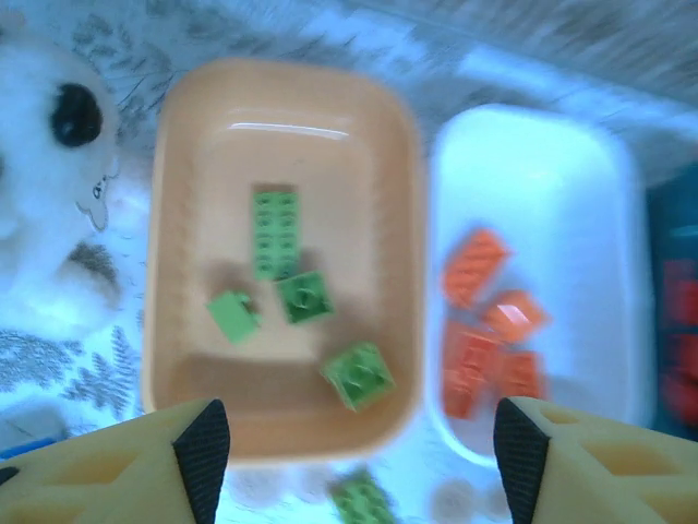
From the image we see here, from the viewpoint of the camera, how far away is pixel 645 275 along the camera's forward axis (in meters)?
0.342

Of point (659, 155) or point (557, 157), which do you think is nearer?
point (557, 157)

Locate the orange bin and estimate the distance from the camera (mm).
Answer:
[176,274], 269 mm

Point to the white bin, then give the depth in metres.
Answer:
(611, 218), 0.351 metres

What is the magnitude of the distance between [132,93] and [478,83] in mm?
289

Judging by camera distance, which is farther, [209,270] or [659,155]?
[659,155]

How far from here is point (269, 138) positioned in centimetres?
32.1

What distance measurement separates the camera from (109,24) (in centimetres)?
31.3

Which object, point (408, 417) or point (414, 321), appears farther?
point (414, 321)

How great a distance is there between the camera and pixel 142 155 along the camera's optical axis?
304 mm

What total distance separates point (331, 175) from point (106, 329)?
0.630ft

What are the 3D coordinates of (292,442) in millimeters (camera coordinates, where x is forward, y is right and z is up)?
(257, -36, -109)

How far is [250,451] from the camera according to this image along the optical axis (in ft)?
0.795

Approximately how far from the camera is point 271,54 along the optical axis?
0.341 metres

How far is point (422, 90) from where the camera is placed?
37.1 centimetres

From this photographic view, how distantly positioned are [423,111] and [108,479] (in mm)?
354

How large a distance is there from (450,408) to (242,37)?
0.328 metres

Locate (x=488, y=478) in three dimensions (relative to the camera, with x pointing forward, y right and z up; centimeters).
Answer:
(32.7, 10.5, -16.8)

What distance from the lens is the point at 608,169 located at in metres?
0.349
